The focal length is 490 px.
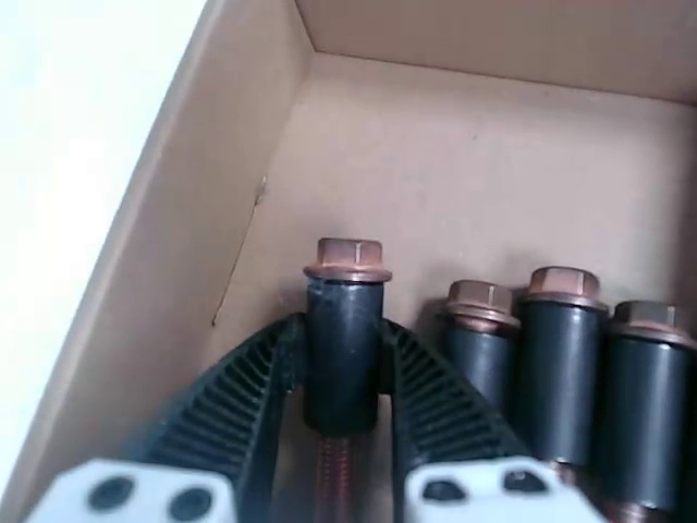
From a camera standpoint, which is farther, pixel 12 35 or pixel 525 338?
pixel 12 35

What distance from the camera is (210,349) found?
0.144m

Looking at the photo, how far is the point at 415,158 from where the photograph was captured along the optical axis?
152 mm

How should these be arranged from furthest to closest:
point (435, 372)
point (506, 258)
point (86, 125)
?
point (86, 125) → point (506, 258) → point (435, 372)

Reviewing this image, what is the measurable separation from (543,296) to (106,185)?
0.144 meters

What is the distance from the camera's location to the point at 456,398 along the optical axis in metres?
0.098

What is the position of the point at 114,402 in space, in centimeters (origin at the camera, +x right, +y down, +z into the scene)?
(-5.4, 3.1, 11.0)

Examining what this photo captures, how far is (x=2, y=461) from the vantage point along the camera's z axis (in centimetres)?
14.4

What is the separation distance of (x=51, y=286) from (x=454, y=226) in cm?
13.0

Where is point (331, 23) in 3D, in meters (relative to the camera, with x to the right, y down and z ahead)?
(-0.008, -0.075, 0.154)

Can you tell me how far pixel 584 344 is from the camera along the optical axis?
112mm

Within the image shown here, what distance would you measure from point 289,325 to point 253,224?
0.145 ft

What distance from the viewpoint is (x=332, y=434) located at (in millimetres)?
117

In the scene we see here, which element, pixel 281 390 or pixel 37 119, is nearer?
pixel 281 390

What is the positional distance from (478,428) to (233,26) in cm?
10.8

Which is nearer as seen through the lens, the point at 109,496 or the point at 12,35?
the point at 109,496

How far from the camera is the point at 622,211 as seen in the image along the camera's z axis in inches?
5.42

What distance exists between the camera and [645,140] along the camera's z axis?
5.62 inches

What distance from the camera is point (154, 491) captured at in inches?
2.86

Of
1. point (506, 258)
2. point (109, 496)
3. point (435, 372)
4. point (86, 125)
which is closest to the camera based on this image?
point (109, 496)

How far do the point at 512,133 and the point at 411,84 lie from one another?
0.037 meters

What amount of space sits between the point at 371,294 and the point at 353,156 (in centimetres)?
5.5

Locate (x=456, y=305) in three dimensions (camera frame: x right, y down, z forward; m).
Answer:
(0.024, 0.011, 0.119)
